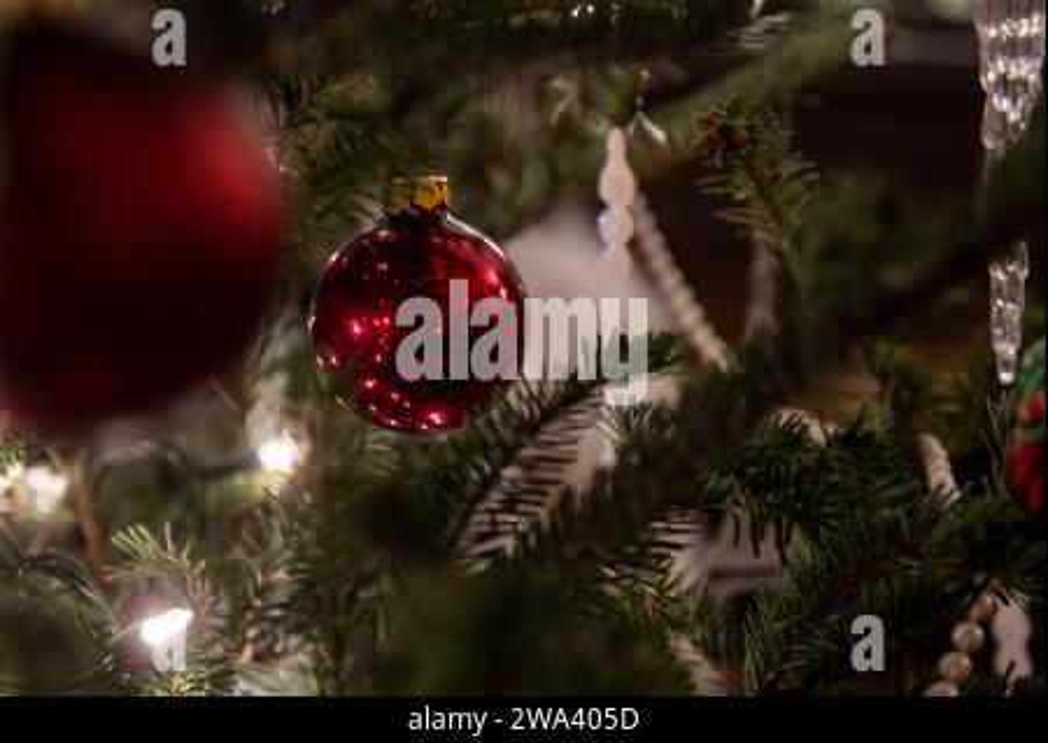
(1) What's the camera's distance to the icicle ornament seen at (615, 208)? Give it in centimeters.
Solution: 91.5 centimeters, roughly.
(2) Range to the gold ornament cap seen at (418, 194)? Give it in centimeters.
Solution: About 64.1 centimeters.
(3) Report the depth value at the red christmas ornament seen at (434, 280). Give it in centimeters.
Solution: It's roughly 62.9 centimeters from the lens.
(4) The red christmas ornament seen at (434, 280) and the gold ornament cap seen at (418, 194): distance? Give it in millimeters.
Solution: Estimated: 27 millimeters.
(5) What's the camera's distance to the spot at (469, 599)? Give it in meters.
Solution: Looks like 0.442 meters.
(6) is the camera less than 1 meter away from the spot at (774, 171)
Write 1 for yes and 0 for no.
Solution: 1
